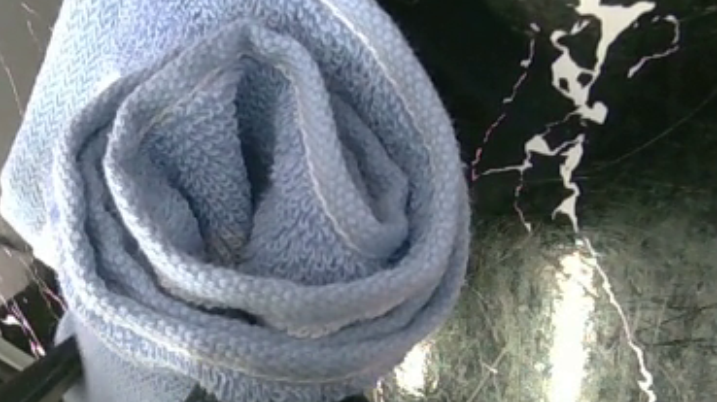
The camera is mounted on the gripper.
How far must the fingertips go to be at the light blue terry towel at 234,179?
roughly 4.9 cm
